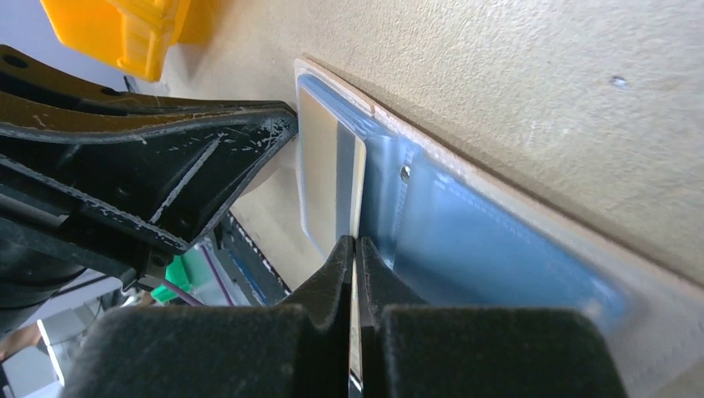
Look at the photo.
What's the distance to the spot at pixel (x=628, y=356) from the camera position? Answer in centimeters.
Around 8.6 centimeters.

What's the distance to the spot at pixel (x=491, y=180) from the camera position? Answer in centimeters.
Around 10.0 centimeters.

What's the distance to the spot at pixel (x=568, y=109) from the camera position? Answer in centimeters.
Around 8.0 centimeters.

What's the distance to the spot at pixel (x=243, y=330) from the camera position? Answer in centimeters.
Around 3.2 centimeters.

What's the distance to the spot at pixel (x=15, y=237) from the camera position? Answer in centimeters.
Around 13.5 centimeters.

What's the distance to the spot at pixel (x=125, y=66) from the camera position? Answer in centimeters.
Around 27.9 centimeters.

